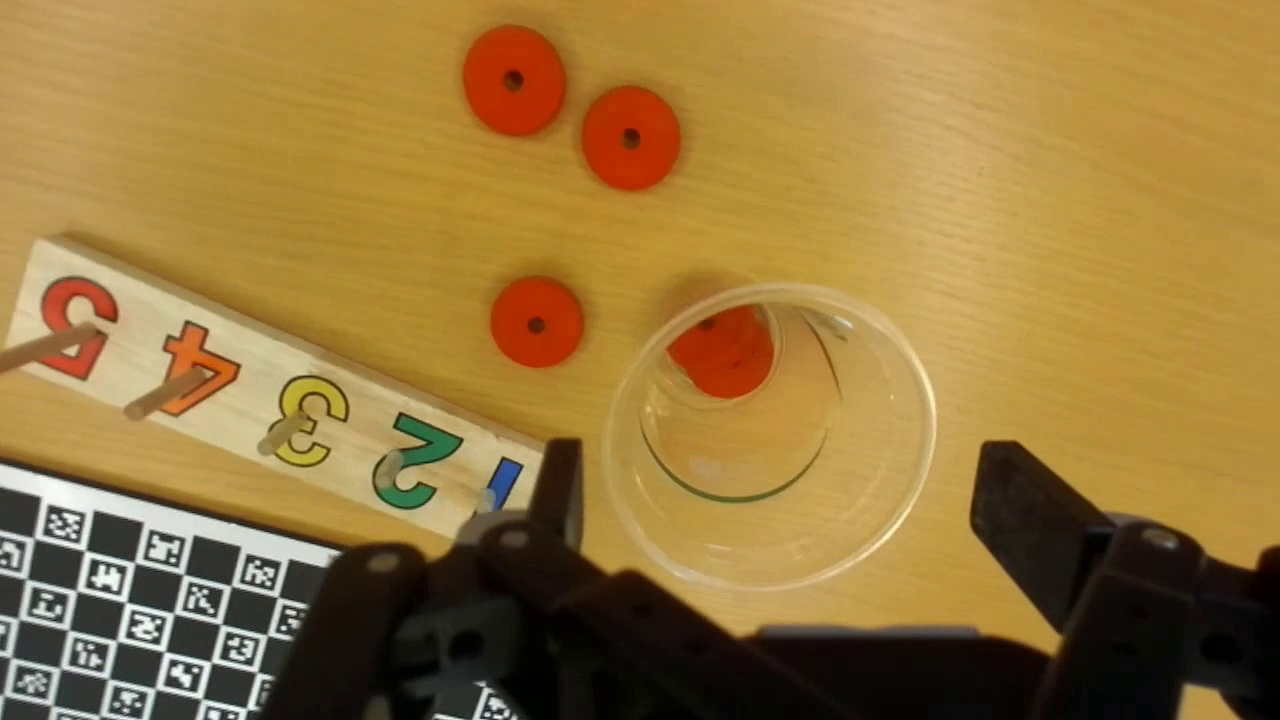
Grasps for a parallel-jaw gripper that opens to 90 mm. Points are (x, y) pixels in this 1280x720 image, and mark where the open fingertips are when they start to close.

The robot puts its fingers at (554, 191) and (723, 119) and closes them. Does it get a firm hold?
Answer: Yes

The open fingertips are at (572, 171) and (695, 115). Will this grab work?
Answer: Yes

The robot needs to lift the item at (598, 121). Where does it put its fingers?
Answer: [[573, 189], [690, 86]]

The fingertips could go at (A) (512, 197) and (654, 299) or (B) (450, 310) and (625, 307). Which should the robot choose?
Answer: B

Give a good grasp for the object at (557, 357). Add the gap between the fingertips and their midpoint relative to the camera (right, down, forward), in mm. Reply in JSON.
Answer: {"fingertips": [[467, 297], [607, 339]], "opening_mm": 58, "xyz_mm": [-42, -19, 296]}

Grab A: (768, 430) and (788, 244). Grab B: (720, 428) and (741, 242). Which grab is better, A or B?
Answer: B

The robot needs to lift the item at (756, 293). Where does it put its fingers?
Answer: [[700, 253], [728, 428]]

